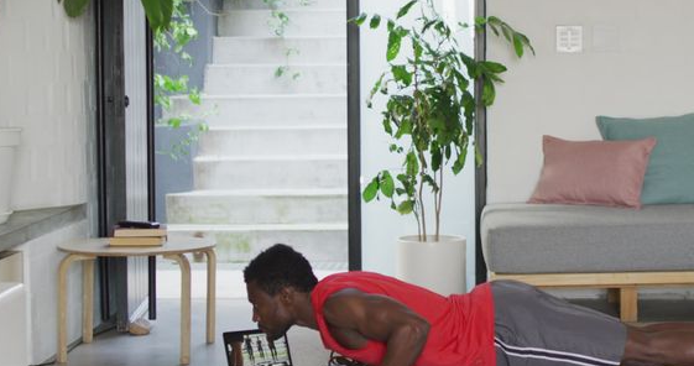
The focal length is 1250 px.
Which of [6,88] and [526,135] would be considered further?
[526,135]

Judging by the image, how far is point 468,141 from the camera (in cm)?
591

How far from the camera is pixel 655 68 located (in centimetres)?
610

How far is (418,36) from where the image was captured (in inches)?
242

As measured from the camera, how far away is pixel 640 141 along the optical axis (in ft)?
18.9

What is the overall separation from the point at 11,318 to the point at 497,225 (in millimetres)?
3187

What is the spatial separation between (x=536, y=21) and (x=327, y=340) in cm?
272

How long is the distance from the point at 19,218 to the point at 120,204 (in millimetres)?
759

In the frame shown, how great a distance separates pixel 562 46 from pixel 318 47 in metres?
3.21

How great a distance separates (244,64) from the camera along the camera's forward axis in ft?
29.7

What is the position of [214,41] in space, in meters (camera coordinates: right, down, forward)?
(-0.97, -1.04, 9.27)

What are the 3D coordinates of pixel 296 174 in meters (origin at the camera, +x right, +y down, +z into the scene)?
(-0.33, -0.05, 8.20)

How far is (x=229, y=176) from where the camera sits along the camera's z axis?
324 inches

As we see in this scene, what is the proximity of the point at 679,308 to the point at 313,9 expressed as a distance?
4.36 m

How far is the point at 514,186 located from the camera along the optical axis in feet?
20.4

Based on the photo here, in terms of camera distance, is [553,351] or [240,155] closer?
[553,351]

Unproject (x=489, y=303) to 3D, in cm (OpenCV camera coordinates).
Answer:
(45, 38, 396)

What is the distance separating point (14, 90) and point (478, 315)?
225 cm

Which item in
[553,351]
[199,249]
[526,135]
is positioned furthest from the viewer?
[526,135]

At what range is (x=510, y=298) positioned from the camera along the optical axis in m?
3.94

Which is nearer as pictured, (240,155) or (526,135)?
(526,135)

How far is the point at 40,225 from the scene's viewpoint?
4.97m

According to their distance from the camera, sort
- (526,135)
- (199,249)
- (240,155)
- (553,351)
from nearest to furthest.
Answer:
1. (553,351)
2. (199,249)
3. (526,135)
4. (240,155)
